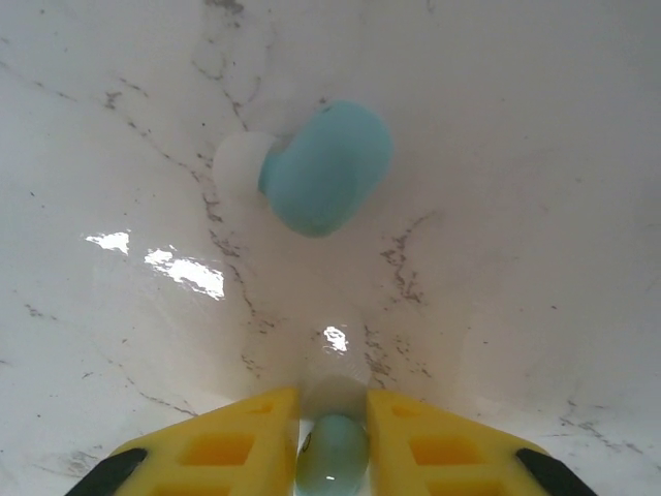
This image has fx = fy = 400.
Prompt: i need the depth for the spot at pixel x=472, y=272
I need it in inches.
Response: 3.0 in

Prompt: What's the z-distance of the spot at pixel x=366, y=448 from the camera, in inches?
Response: 3.5 in

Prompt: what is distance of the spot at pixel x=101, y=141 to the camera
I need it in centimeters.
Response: 7.0 cm

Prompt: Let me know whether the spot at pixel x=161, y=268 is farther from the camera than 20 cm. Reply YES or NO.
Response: NO

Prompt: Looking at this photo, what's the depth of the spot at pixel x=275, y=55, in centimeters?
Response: 6.3 cm

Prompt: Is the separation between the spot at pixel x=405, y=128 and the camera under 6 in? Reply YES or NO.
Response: YES

